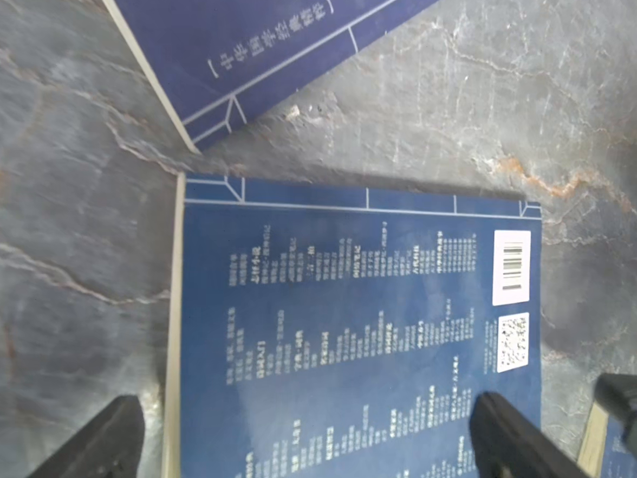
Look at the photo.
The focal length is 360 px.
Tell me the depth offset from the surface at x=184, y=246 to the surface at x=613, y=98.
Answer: 141 millimeters
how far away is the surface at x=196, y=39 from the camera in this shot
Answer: 96 millimeters
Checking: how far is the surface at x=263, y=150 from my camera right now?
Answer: 124 millimeters
